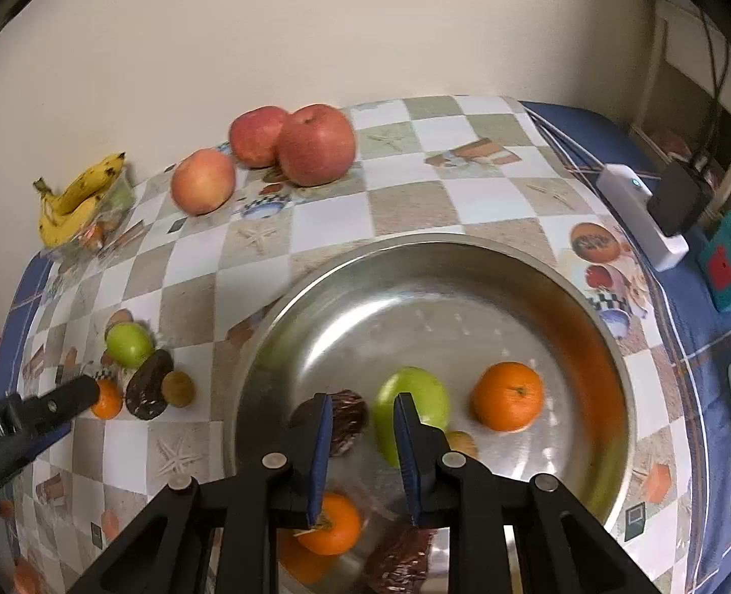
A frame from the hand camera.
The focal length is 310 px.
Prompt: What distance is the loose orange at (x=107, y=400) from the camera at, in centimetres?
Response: The camera is 17.6 centimetres from the loose orange at (x=107, y=400).

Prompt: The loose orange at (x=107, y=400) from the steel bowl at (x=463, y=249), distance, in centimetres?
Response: Straight line: 29.0 centimetres.

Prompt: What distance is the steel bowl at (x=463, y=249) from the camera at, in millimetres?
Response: It's about 181 millimetres away.

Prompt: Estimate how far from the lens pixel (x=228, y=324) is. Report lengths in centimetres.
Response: It's about 21.3 centimetres away.

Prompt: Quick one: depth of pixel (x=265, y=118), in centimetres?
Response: Looks like 27.2 centimetres.

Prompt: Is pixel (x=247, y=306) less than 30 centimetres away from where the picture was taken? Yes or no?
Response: Yes

